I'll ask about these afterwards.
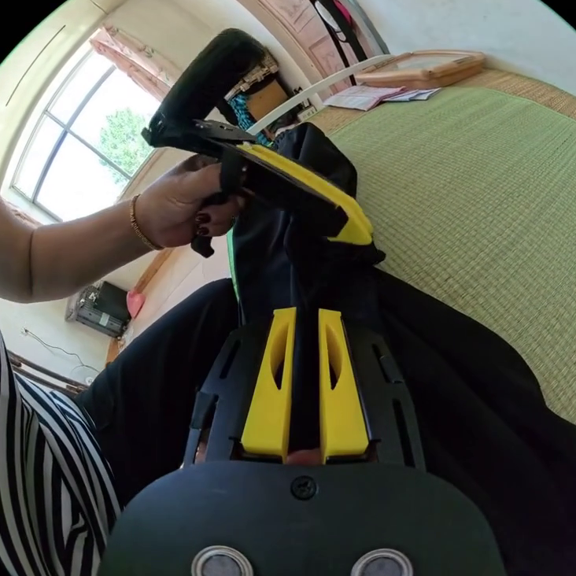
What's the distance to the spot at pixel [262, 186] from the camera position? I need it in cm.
14.3 centimetres
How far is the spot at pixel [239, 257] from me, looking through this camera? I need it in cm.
29.6 centimetres
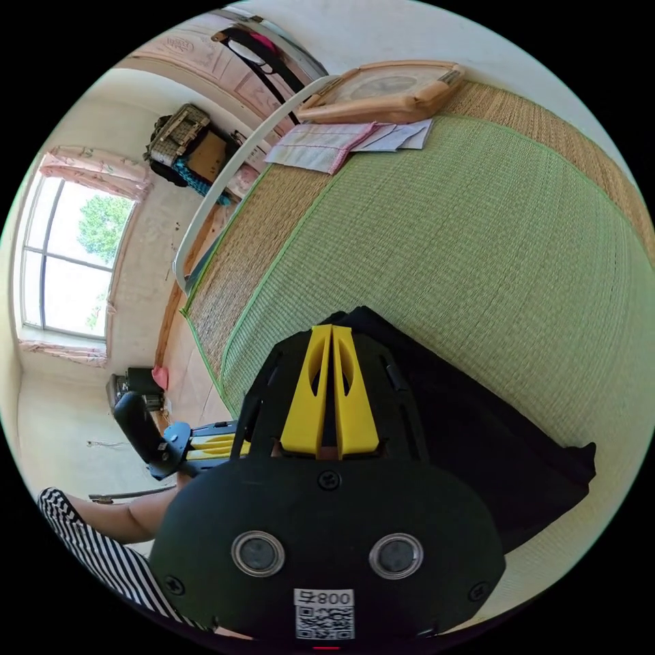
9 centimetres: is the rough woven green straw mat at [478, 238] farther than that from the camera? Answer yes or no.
Yes
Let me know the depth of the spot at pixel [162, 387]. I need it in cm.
208.1 centimetres
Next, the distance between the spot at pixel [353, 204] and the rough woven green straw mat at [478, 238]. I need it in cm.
17.1 centimetres
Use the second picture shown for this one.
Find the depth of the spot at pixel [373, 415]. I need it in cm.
6.8 centimetres
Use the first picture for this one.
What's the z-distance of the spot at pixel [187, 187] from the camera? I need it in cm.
15.1 centimetres
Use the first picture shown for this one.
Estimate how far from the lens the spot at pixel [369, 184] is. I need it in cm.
28.1 centimetres
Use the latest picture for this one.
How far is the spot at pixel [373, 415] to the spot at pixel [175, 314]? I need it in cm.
294.1 centimetres
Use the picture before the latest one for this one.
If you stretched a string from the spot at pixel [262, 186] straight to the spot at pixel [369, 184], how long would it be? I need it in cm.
20.5 centimetres
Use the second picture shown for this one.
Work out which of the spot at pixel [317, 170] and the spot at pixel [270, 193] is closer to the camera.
The spot at pixel [317, 170]
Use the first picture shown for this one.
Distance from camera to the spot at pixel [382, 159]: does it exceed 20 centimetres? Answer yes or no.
Yes
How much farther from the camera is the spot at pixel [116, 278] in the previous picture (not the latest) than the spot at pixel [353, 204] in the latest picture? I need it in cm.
244.6 centimetres
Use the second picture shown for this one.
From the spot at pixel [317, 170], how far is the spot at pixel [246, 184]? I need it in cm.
143.8 centimetres
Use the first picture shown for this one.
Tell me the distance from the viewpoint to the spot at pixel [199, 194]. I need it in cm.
15.4 centimetres
